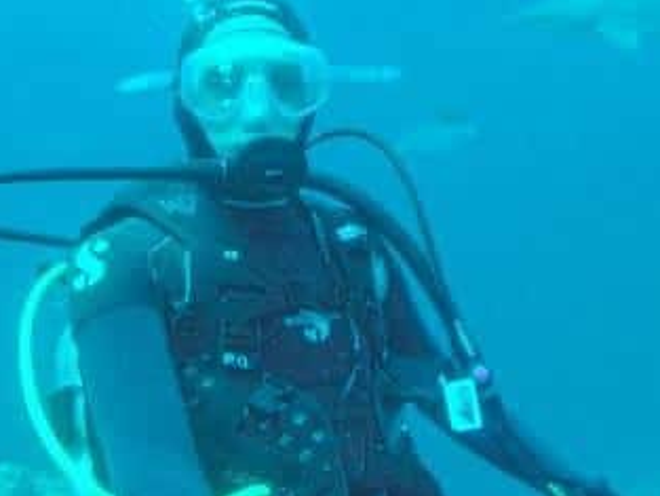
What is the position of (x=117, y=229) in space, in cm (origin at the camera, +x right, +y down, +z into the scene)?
(-58, -5, 292)

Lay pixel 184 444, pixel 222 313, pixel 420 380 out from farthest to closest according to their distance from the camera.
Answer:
pixel 420 380 > pixel 222 313 > pixel 184 444

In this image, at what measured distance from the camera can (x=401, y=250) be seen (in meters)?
3.38

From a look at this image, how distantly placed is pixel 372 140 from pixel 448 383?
890mm

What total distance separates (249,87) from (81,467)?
1208 millimetres

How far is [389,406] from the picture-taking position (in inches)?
133

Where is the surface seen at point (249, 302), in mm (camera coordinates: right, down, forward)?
(-218, 149, 2908)

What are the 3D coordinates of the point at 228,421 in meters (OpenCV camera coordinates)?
(-0.26, 0.44, 2.75)

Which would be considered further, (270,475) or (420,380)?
(420,380)

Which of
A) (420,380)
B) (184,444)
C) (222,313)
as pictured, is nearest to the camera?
(184,444)

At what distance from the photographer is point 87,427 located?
277 cm

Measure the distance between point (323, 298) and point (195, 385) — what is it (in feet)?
1.65

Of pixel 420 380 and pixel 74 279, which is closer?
pixel 74 279

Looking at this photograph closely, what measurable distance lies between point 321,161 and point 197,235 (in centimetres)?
3400

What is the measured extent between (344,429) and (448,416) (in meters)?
0.46

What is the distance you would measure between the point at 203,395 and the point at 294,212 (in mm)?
792

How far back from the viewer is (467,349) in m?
3.28

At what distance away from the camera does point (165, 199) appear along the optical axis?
3035 millimetres

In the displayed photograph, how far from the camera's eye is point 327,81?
3353 mm

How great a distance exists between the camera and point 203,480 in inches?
92.8

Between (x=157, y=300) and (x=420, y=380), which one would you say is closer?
(x=157, y=300)

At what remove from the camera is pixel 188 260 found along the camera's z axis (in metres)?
2.87

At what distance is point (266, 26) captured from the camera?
347 centimetres
